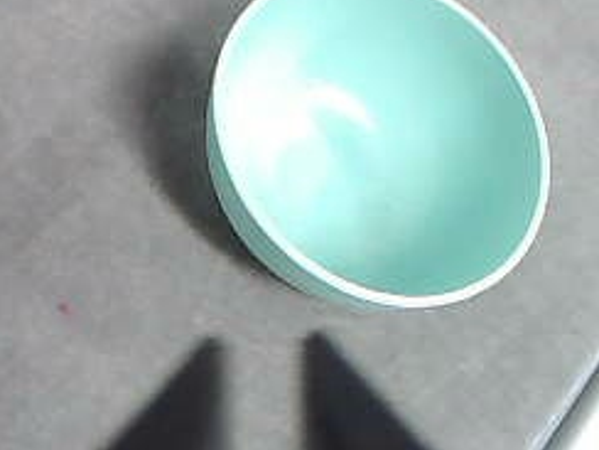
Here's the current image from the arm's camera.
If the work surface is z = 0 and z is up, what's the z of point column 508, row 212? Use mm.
~41 millimetres
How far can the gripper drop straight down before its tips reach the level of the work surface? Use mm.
~235 millimetres
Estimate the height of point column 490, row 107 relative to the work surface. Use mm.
~33 millimetres
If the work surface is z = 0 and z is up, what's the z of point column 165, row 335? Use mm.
~0 millimetres
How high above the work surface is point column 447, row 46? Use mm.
~33 millimetres
